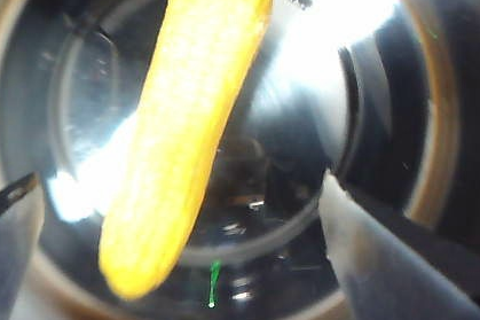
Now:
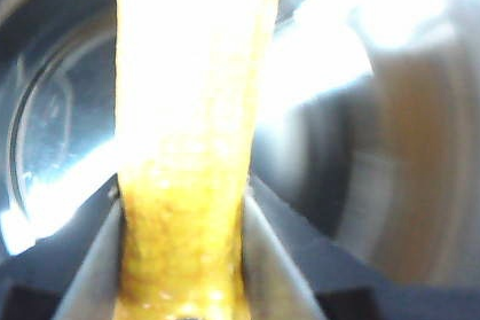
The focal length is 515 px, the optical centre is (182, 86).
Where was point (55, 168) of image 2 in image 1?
[98, 120]
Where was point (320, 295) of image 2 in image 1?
on the gripper
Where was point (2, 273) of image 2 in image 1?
on the gripper
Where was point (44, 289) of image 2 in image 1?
on the gripper
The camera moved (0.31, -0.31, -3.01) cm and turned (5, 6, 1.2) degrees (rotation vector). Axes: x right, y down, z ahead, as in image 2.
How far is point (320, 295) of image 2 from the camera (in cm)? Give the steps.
Match in image 1: it moves with the camera, so can't triangulate
Depth: about 9.5 cm
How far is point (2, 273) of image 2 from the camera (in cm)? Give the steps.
Match in image 1: it moves with the camera, so can't triangulate
Depth: about 9.8 cm
